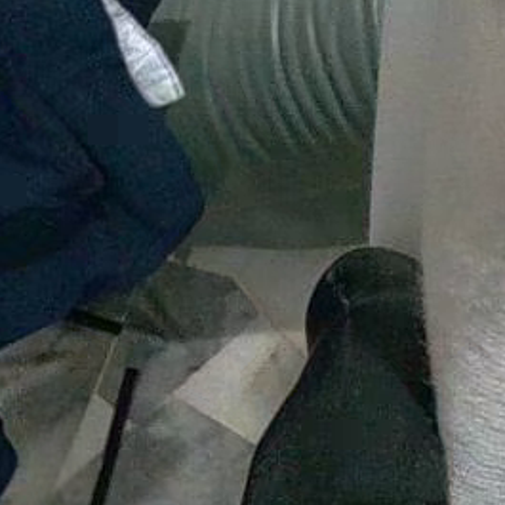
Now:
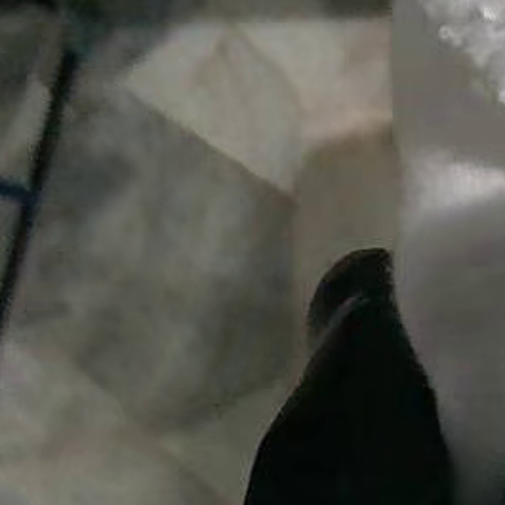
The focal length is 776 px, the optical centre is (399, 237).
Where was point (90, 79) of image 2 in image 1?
[149, 391]
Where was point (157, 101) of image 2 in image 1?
[213, 411]
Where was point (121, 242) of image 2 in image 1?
out of view
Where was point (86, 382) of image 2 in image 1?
out of view
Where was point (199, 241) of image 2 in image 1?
out of view
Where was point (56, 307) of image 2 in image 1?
out of view
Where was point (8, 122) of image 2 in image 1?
[70, 439]
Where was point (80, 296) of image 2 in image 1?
out of view
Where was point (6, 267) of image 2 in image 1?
out of view
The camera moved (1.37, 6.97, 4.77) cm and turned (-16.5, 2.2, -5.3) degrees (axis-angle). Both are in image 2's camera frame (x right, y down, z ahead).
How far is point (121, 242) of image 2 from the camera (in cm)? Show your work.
In image 1: out of view, so can't triangulate
Depth by eye ≈ 85.0 cm
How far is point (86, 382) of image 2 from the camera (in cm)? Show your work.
In image 1: out of view, so can't triangulate
Depth by eye ≈ 83.4 cm
